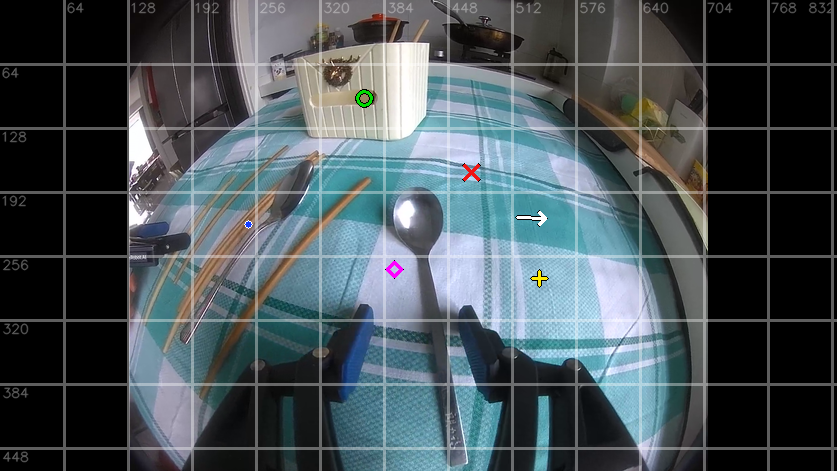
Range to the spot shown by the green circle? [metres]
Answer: Roughly 0.208 meters.
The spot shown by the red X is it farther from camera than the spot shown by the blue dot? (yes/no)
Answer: Yes.
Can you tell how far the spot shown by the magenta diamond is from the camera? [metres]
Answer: It's 0.145 meters away.
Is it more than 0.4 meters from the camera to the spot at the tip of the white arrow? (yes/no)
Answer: No.
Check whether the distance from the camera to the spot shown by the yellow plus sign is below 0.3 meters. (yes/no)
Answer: Yes.
